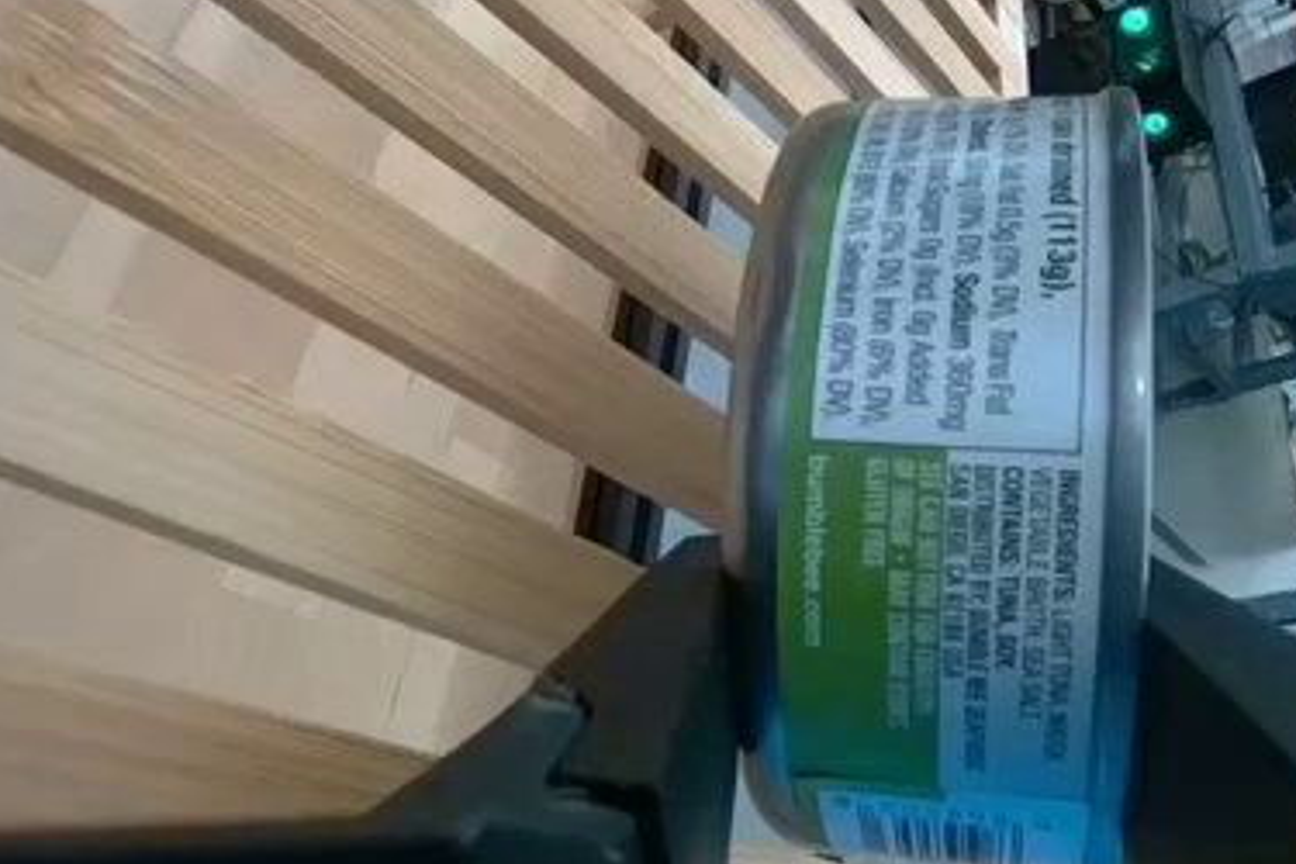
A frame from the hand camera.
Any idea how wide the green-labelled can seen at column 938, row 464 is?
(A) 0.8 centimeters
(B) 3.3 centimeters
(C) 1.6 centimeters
B

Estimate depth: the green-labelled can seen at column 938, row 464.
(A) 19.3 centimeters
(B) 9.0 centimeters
B

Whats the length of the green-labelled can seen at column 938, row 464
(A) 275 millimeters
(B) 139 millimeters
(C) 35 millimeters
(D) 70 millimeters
D

